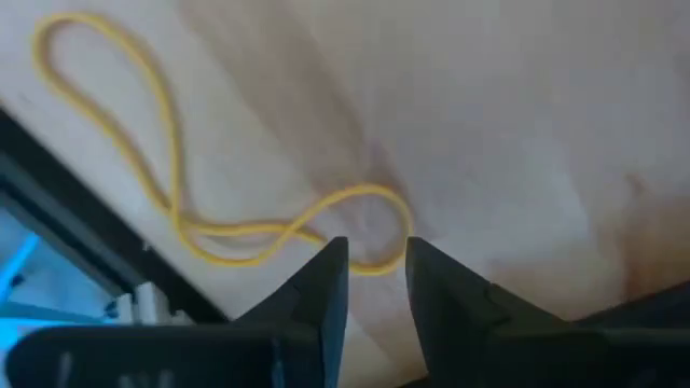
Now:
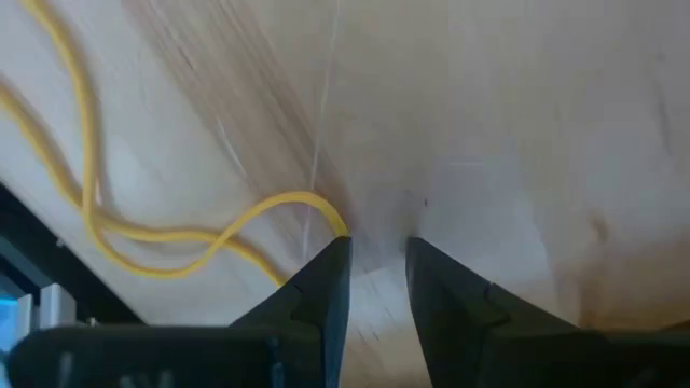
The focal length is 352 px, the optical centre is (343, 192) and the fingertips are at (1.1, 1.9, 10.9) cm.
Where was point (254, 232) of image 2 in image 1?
[321, 222]
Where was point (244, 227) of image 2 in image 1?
[312, 219]
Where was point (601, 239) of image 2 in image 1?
[636, 193]
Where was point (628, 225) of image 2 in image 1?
[661, 177]
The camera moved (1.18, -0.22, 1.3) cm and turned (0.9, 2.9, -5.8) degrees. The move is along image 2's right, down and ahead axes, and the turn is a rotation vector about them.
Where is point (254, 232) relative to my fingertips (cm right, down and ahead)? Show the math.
Same point in image 1: (321, 222)
Lens distortion: small
With the camera's turn undone = (321, 222) rotated by (-0.9, -2.9, 5.8) degrees = (300, 224)
Disparity in x = 300 − 254 = 46 px
Pixels from centre = 300 − 343 = -43 px
Depth = (focal length × move right − pixels from centre × move ahead) ÷ disparity = (352 × 1.18 − (-43) × 1.3) ÷ 46 = (415.36 − (-55.9)) ÷ 46 = 471.26 ÷ 46 = 10.2 cm
Right of the camera = (x − centre x) × depth ÷ focal length = (254 − 343) × 10.2 ÷ 352 = -2.6 cm
Down from the camera = (y − centre y) × depth ÷ focal length = (232 − 192) × 10.2 ÷ 352 = 1.2 cm
From the fingertips = (right, down, depth) − fingertips = (-2.6, 1.2, 10.2) − (1.1, 1.9, 10.9) = (-3.7, -0.7, -0.7) cm
Is that point where the fingertips would close? maybe
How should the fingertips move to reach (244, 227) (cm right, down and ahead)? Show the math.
Same point in image 1: (312, 219)
Lens distortion: small
With the camera's turn undone = (312, 219) rotated by (-0.9, -2.9, 5.8) degrees = (291, 221)
Disparity in x = 291 − 244 = 47 px
Pixels from centre = 291 − 343 = -52 px
Depth = (focal length × move right − pixels from centre × move ahead) ÷ disparity = (352 × 1.18 − (-52) × 1.3) ÷ 47 = (415.36 − (-67.6)) ÷ 47 = 482.96 ÷ 47 = 10.3 cm
Right of the camera = (x − centre x) × depth ÷ focal length = (244 − 343) × 10.3 ÷ 352 = -2.9 cm
Down from the camera = (y − centre y) × depth ÷ focal length = (227 − 192) × 10.3 ÷ 352 = 1.0 cm
From the fingertips = (right, down, depth) − fingertips = (-2.9, 1.0, 10.3) − (1.1, 1.9, 10.9) = (-4.0, -0.9, -0.6) cm
Is that point where the fingertips would close? maybe
